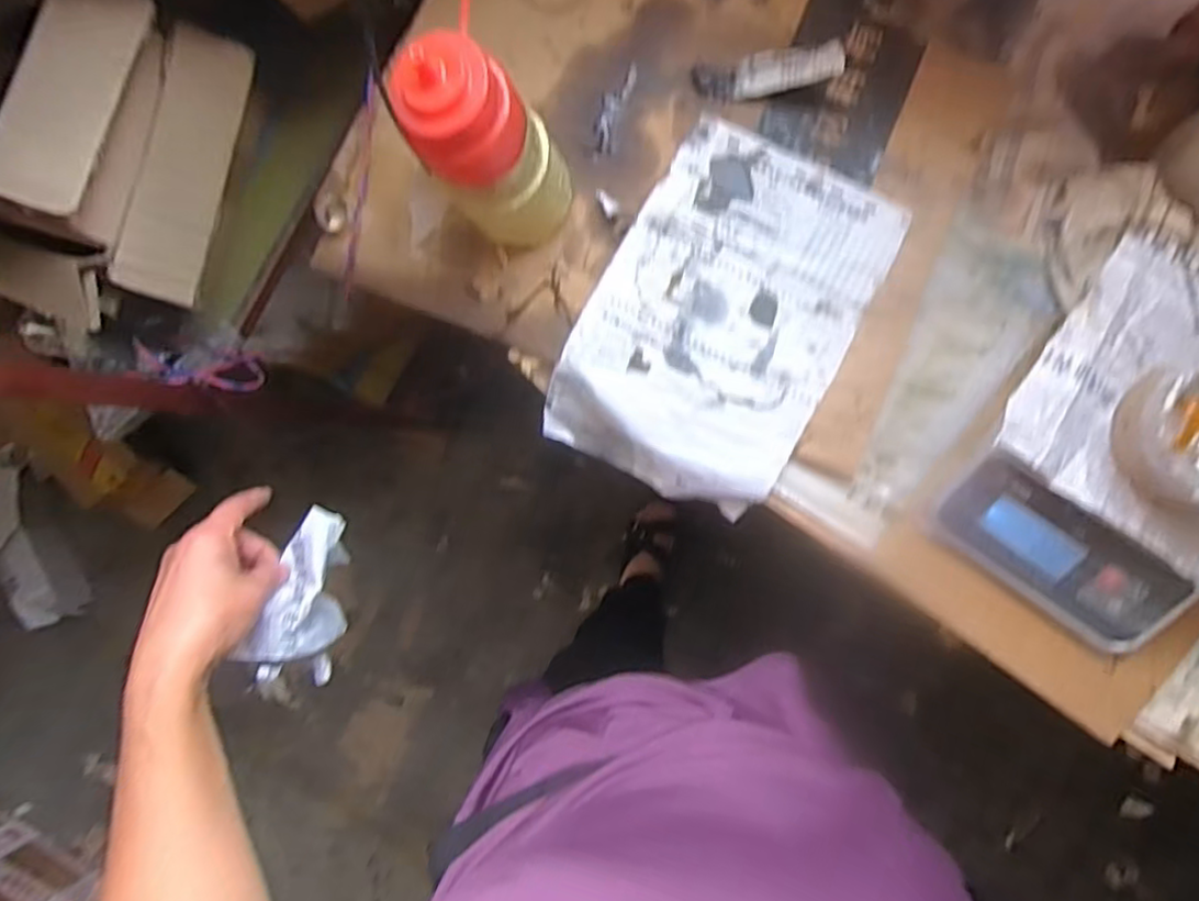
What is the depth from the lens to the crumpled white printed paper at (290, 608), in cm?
54.4
